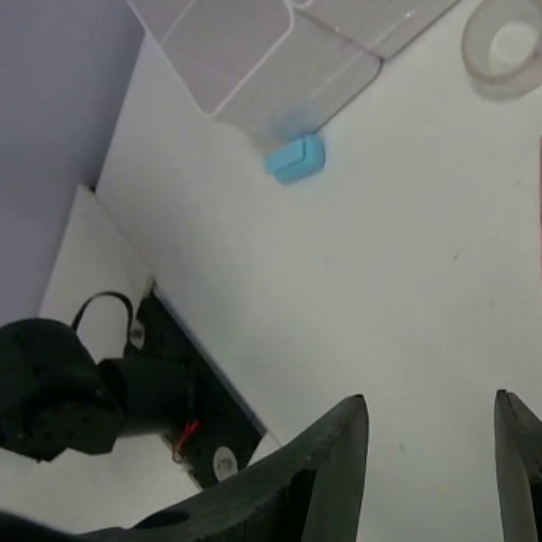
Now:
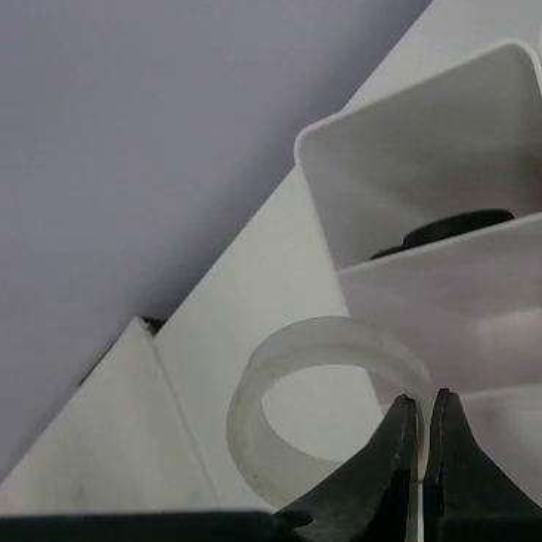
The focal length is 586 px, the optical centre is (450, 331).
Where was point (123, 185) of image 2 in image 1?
[30, 50]
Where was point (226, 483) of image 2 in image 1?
[157, 249]
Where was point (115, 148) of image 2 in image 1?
[12, 15]
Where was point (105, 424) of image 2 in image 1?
[80, 263]
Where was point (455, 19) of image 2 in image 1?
out of view
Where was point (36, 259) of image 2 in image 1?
out of view
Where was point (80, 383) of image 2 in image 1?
[61, 249]
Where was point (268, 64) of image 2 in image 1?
out of view
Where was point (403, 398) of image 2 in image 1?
on the gripper
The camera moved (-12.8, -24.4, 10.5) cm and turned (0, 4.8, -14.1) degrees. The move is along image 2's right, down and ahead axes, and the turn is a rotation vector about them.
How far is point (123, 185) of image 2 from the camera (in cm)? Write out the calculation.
In image 1: (30, 50)
Lens distortion: too large to triangulate
Depth ~ 38.0 cm
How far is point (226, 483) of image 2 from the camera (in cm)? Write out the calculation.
In image 1: (157, 249)
Lens distortion: small
Corrected for the turn = (157, 249) rotated by (0, -4.8, 14.1) degrees = (124, 167)
Disparity in y = 167 - 483 = -316 px
Pixels from centre = 167 - 331 = -164 px
Depth = (focal length * move down - pixels from centre * move ahead) / disparity = (586 * (-24.4) - (-164) * 10.5) / (-316) = (-14298.4 - (-1722)) / (-316) = -12576.4 / (-316) = 39.8 cm
